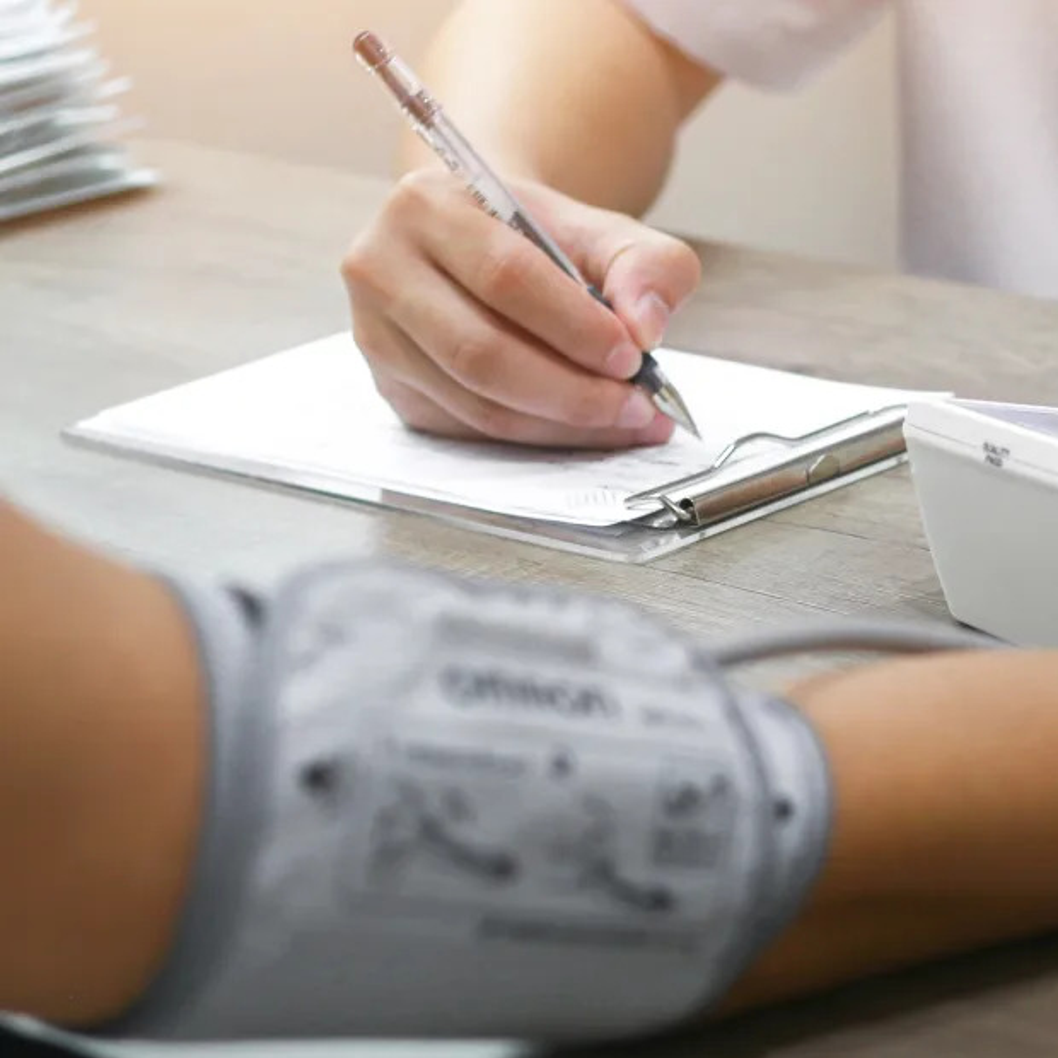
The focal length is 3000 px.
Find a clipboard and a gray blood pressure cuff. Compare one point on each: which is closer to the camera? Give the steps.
Clipboard: at (657, 507), depth ≈ 87.0 cm
Gray blood pressure cuff: at (476, 819), depth ≈ 58.3 cm
Comparison: 58.3 < 87.0
Answer: gray blood pressure cuff
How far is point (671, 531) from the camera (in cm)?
86.2
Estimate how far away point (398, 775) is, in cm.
57.8
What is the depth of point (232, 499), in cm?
88.7
